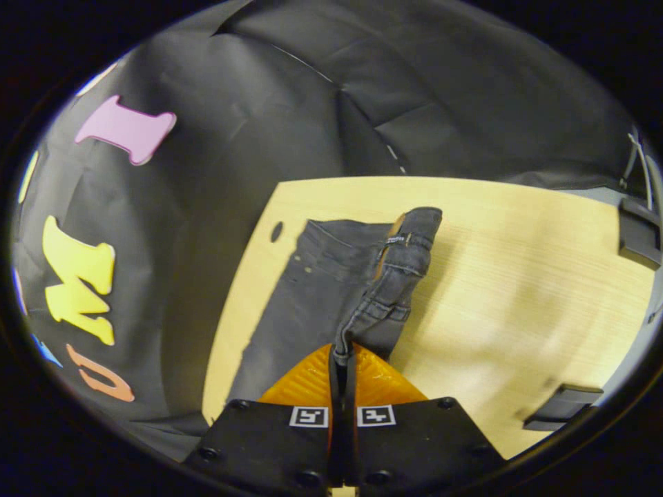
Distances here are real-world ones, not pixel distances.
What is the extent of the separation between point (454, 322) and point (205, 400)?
97.0cm

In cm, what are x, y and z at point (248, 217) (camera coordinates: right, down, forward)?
(-24.5, -10.4, 62.1)

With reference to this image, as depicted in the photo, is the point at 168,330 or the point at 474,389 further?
the point at 168,330

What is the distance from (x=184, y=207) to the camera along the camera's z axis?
0.484 meters

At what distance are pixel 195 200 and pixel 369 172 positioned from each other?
59.8 centimetres

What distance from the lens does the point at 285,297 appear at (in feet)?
1.185

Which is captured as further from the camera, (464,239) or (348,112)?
(348,112)

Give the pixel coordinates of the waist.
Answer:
[411, 231]

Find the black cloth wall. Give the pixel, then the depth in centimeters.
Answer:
[284, 103], 52.9 centimeters

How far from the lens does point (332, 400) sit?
0.237ft

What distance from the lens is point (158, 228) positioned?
1.463 feet

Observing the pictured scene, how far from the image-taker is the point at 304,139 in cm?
60.2

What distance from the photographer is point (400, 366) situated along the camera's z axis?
0.188 metres

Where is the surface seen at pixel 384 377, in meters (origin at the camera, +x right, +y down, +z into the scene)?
(0.025, 0.072, 0.089)

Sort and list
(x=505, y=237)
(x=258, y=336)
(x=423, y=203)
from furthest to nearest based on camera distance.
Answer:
(x=258, y=336) → (x=423, y=203) → (x=505, y=237)

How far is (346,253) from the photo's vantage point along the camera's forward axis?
28.6 centimetres

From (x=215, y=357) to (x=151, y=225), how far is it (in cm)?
50.6

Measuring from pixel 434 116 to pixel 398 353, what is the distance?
0.810 m

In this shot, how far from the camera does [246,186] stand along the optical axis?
585mm

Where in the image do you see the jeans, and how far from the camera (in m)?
(325, 290), 0.290 m
